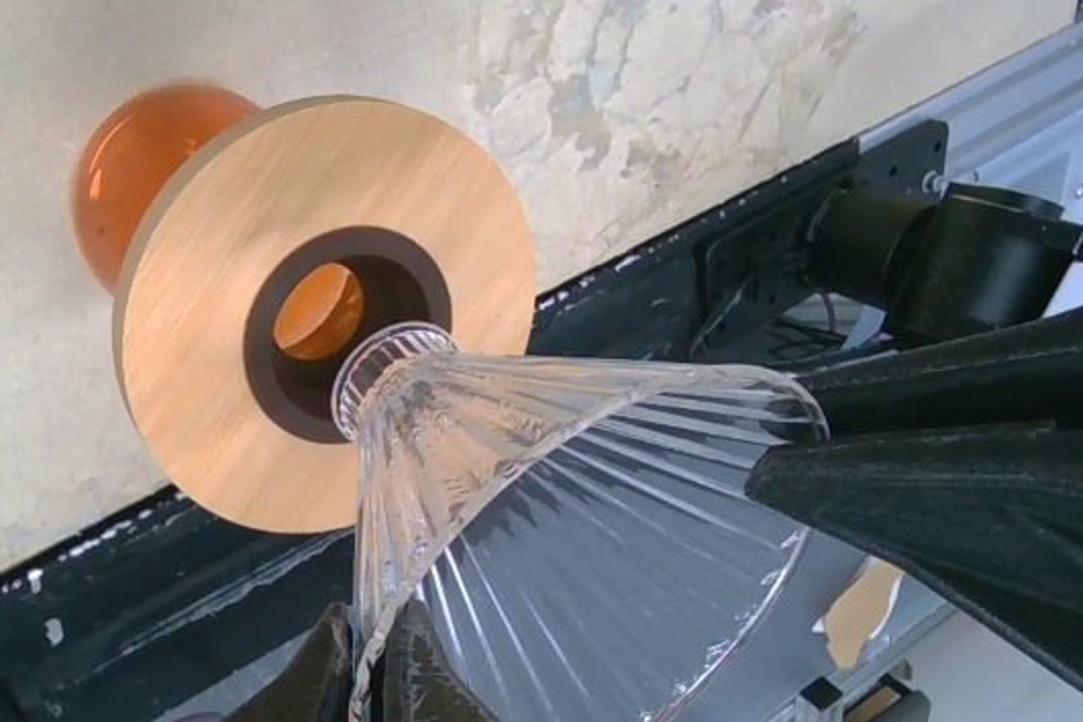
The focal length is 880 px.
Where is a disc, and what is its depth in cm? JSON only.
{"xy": [347, 184], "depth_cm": 21.3}
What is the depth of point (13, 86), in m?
0.289
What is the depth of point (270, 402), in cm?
23.0
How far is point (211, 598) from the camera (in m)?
0.423
